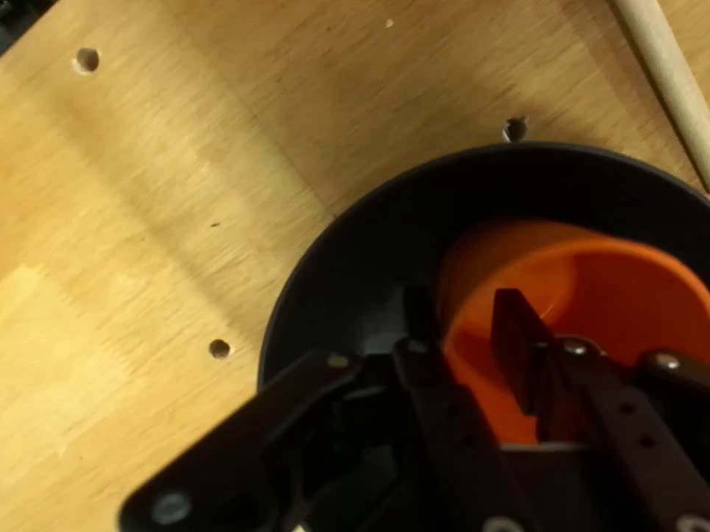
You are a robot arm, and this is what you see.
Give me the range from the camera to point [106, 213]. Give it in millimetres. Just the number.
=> 247
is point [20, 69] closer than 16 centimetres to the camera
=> No
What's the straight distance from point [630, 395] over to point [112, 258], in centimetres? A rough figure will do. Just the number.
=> 22
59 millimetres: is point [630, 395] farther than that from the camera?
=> Yes
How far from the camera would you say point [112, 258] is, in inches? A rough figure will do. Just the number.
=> 10
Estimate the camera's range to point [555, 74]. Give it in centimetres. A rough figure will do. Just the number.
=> 22
